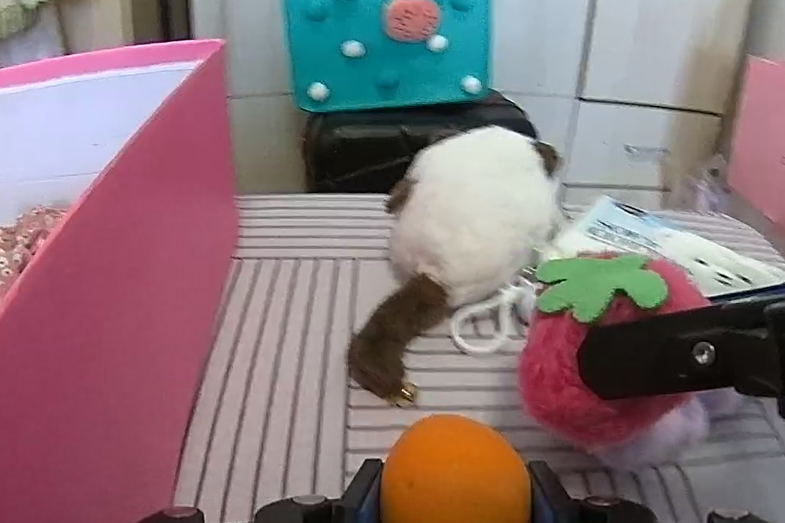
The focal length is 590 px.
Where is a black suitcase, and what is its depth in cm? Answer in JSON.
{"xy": [361, 150], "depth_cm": 81.4}
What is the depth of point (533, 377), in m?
0.167
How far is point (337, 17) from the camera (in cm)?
71.8
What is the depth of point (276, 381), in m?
0.229
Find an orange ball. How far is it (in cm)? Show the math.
Pixel: (453, 483)
Edge pixels: (381, 500), (530, 500)
Apparent size = 530 - 381 = 149 px
Physical size ≈ 3.4 cm
Depth = focal length × physical size / apparent size = 590 × 3.4 / 149 = 13.5 cm
